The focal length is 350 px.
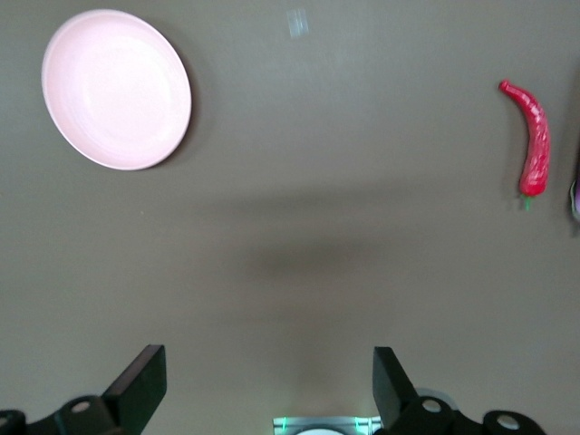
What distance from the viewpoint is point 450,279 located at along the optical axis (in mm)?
536

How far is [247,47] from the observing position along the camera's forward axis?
458mm

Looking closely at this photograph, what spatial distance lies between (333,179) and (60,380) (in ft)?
2.00

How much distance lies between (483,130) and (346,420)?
0.53 meters

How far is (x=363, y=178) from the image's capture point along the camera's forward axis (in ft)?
1.64

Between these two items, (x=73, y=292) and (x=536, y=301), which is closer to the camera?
(x=536, y=301)

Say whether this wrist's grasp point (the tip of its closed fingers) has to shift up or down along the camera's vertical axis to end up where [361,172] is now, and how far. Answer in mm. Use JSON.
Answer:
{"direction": "up", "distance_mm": 131}

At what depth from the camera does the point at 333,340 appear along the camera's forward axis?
57.9 cm

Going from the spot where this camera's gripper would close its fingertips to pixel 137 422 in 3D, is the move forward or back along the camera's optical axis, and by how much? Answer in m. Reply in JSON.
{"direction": "back", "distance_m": 0.040}

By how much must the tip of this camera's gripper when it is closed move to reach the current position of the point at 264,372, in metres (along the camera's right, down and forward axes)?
(-0.039, 0.198, 0.441)

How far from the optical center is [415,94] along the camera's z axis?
1.520 feet

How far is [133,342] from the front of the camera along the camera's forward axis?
60.3cm

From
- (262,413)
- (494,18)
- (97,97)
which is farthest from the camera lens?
(262,413)

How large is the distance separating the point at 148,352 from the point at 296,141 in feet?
1.28

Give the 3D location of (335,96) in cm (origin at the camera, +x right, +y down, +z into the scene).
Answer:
(5.7, -16.7, 47.0)

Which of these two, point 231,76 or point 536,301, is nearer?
point 231,76

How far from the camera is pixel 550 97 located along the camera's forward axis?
45.6cm

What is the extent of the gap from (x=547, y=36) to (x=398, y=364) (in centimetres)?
50.0

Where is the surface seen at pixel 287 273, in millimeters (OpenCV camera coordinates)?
(-8, 81, 548)

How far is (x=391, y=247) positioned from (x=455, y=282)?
0.382ft

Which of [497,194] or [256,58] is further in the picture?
[497,194]

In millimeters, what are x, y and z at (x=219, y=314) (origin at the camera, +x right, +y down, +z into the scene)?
(-120, 152, 576)

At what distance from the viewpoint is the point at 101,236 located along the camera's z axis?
547 mm

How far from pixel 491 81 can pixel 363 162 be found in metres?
0.19

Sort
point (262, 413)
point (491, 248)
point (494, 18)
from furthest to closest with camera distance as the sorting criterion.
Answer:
point (262, 413) > point (491, 248) > point (494, 18)

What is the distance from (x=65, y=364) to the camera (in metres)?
0.62

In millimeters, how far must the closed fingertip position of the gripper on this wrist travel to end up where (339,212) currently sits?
368
